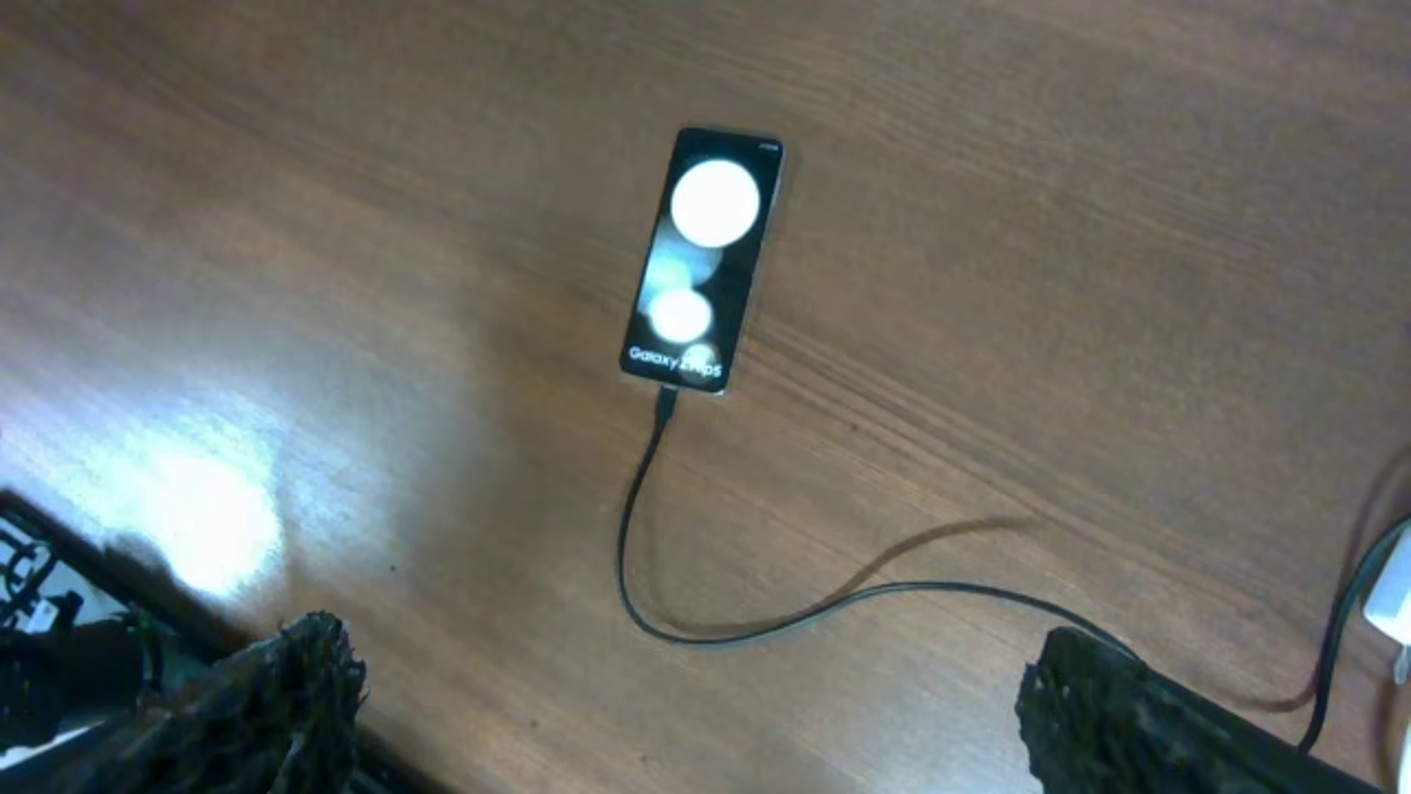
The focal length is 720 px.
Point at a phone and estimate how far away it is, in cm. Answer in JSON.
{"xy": [728, 164], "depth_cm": 45.7}
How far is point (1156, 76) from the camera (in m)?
0.420
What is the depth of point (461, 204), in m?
0.496
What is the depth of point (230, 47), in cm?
55.6
